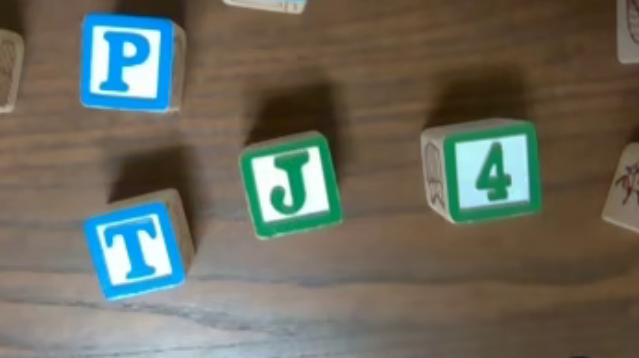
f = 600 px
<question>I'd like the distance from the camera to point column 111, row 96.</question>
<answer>0.192 m</answer>
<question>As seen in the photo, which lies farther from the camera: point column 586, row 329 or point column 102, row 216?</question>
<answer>point column 586, row 329</answer>
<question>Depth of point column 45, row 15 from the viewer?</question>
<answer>0.215 m</answer>
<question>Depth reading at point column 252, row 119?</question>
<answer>0.226 m</answer>
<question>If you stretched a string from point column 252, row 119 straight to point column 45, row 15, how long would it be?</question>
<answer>0.087 m</answer>
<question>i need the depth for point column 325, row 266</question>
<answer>0.236 m</answer>
